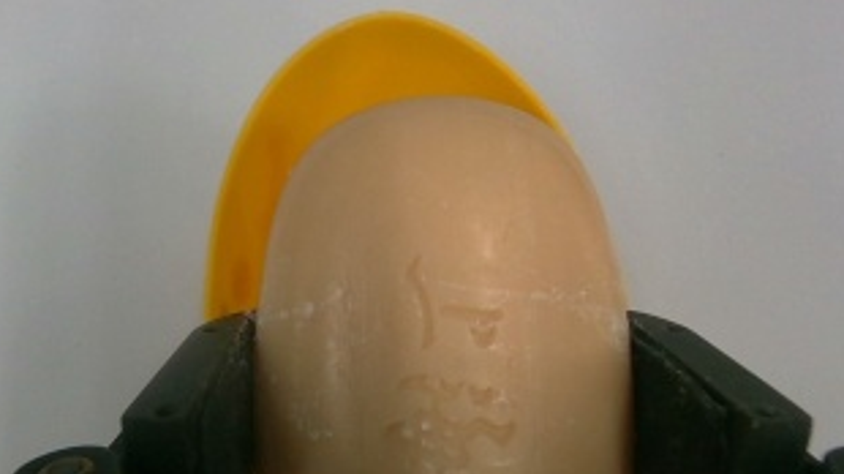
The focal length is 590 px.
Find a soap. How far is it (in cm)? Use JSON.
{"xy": [442, 377], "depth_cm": 7.4}
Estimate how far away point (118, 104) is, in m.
0.163
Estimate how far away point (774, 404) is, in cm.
6.8
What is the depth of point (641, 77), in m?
0.173
